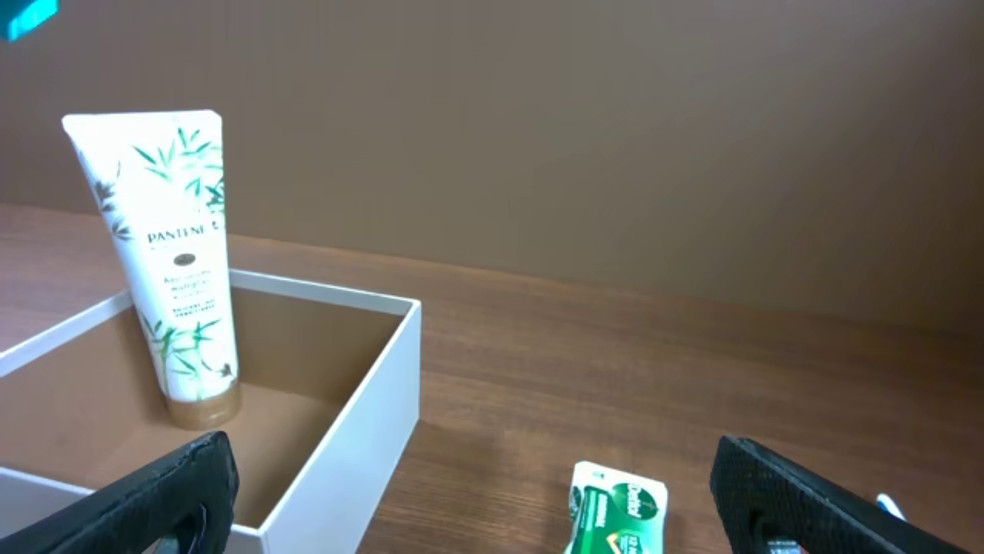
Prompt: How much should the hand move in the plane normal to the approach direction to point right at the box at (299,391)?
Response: Left by 5.8 inches, down by 6.8 inches.

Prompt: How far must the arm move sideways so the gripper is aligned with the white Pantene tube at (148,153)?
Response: Left by 7.6 inches.

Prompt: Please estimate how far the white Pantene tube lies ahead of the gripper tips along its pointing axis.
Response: 8.2 inches.

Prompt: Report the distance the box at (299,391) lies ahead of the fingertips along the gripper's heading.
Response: 9.5 inches.

